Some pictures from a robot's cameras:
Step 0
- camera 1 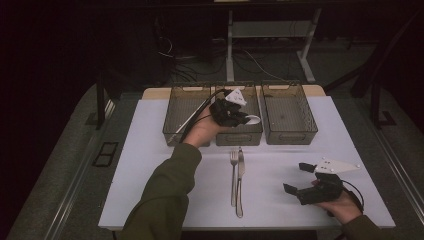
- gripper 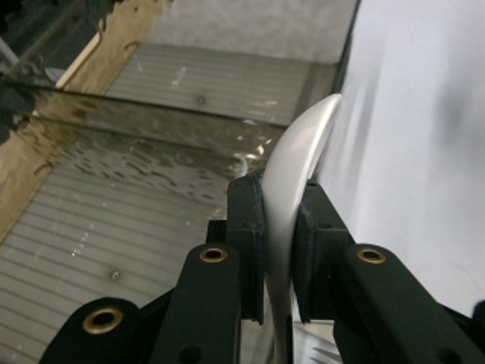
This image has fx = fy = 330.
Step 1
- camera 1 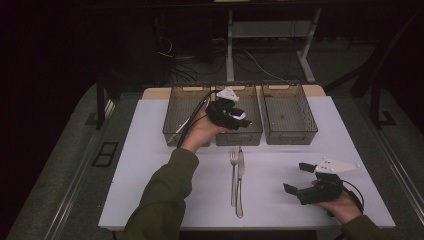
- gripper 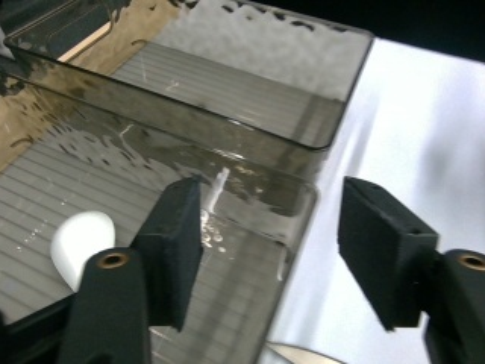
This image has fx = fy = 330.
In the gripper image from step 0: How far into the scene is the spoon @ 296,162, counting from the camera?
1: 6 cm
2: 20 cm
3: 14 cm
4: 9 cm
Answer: 4
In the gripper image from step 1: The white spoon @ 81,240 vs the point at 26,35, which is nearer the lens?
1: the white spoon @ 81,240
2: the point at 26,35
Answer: 1
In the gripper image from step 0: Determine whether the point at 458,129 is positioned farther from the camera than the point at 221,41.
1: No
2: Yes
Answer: 1
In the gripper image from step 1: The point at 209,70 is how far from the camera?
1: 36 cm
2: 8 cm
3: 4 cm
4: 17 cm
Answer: 1
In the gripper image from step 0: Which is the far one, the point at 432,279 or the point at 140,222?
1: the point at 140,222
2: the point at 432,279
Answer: 1
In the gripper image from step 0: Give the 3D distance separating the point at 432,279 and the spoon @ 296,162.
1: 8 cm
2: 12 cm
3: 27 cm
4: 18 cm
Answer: 4
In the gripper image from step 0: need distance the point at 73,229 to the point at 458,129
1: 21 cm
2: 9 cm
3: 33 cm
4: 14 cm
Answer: 3
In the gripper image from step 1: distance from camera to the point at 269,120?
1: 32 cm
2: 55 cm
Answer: 1
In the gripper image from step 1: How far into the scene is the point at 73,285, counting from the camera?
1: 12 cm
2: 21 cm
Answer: 2
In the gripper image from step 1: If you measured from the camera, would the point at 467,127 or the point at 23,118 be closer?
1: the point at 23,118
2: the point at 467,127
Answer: 1
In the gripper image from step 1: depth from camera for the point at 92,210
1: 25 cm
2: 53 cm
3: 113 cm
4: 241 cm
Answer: 1
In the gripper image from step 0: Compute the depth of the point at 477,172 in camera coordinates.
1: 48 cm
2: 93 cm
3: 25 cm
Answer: 3
